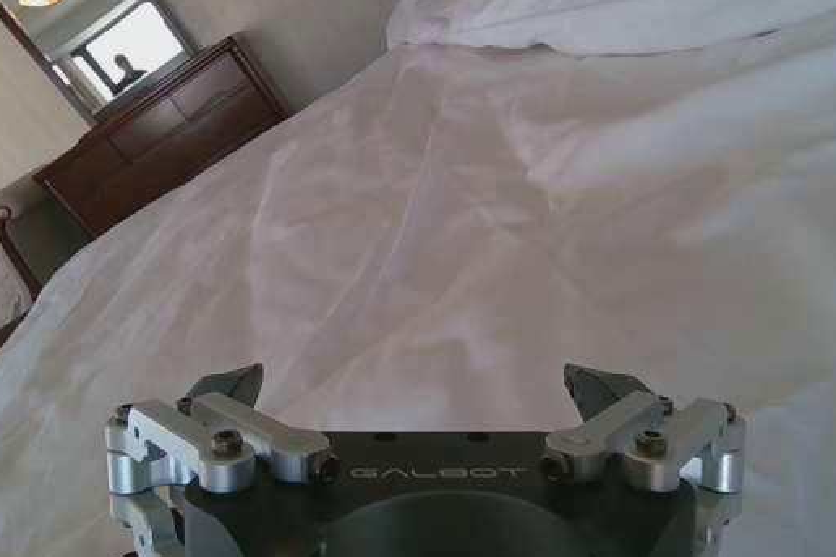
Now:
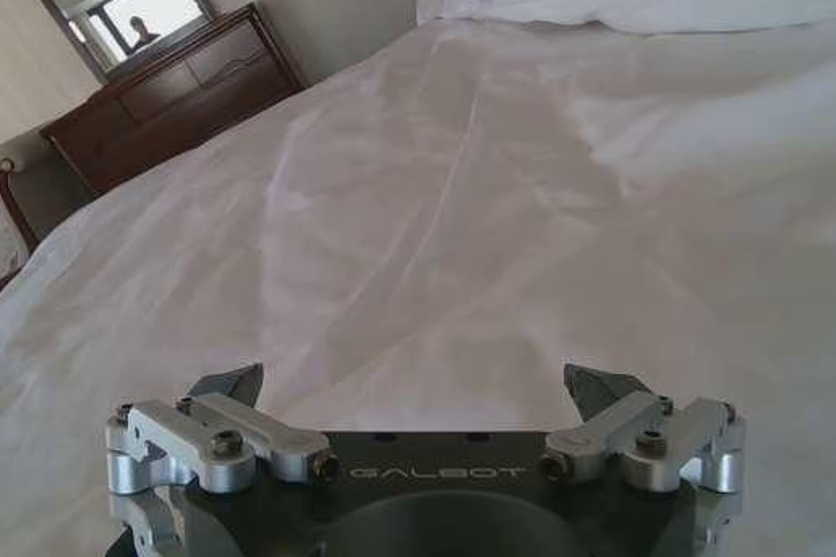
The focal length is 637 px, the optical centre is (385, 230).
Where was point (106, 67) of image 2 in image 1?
[93, 107]
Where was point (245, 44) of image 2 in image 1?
[227, 76]
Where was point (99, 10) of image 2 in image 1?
[82, 51]
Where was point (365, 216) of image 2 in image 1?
[338, 241]
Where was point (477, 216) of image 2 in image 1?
[432, 235]
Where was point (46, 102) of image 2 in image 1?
[37, 147]
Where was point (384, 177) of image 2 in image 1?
[355, 204]
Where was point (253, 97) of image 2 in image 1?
[239, 127]
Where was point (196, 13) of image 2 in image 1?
[178, 49]
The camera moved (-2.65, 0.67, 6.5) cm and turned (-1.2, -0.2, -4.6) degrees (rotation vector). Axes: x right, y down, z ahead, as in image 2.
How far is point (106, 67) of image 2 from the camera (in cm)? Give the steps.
Same point in image 1: (93, 107)
Lens distortion: small
Corrected for the turn = (93, 107) rotated by (1.2, 0.2, 4.6) degrees = (106, 70)
Shift in y = 70 - 67 = 3 px, too small to triangulate
Depth ≈ 330.6 cm
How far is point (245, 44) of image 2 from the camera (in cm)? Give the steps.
Same point in image 1: (227, 76)
Lens distortion: small
Corrected for the turn = (227, 76) rotated by (1.2, 0.2, 4.6) degrees = (242, 50)
Shift in y = 50 - 44 = 6 px, too small to triangulate
Depth ≈ 293.2 cm
